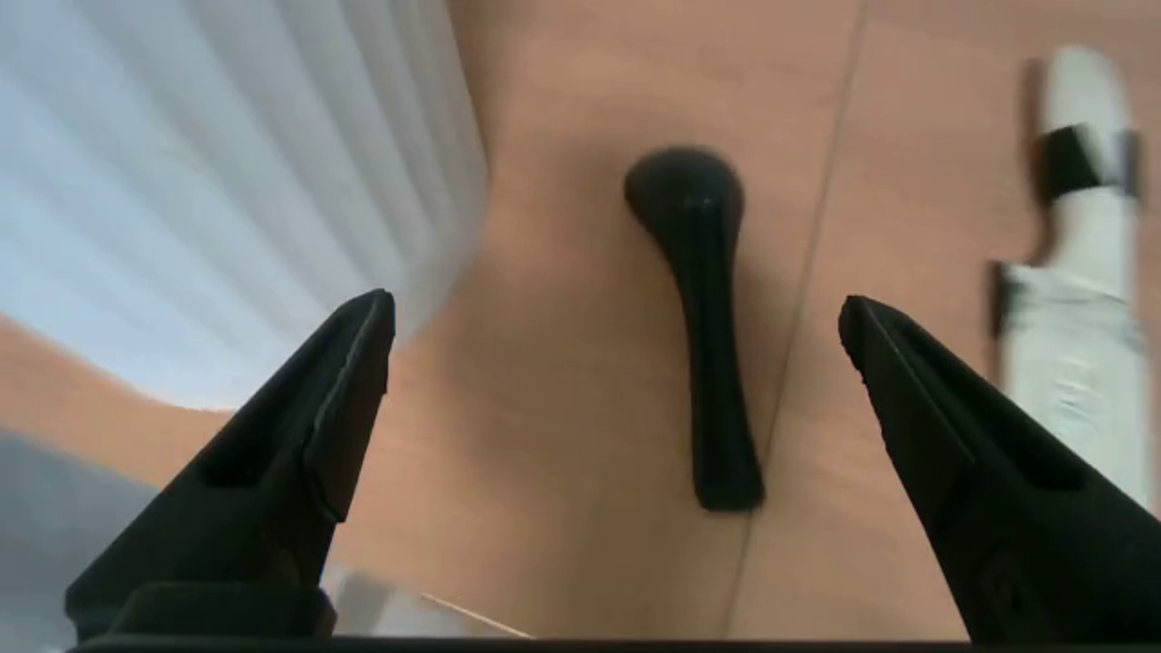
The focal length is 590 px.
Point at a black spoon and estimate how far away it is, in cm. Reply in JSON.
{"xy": [704, 345], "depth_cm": 21.8}
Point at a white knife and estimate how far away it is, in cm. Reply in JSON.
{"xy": [1071, 311], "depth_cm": 23.7}
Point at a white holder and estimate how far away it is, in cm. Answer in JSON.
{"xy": [216, 164], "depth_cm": 11.6}
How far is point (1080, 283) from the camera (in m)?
0.243
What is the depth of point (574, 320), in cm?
24.1
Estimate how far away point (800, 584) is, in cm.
20.0
